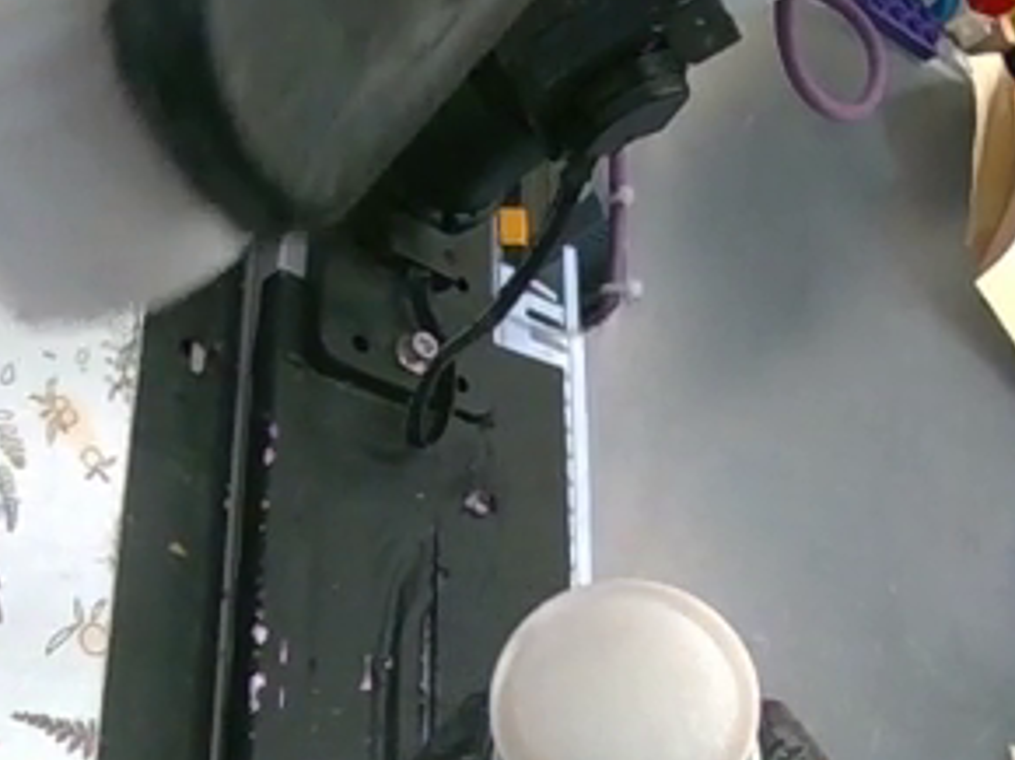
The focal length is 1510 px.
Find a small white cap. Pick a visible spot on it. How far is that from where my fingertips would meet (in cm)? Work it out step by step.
Where the fingertips would meet: at (625, 731), depth ≈ 14.9 cm
Small white cap: at (624, 702), depth ≈ 10.9 cm
Forward = object depth − fingertip depth = 10.9 − 14.9 = -4.0 cm
Right of the fingertips ≈ 0.1 cm
Down from the fingertips ≈ -0.7 cm
Straight-line distance = √(forward² + right² + down²) = √((-4.0)² + 0.1² + (-0.7)²) = 4.1 cm
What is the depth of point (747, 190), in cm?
68.9
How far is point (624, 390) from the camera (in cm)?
57.7
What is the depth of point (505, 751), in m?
0.109
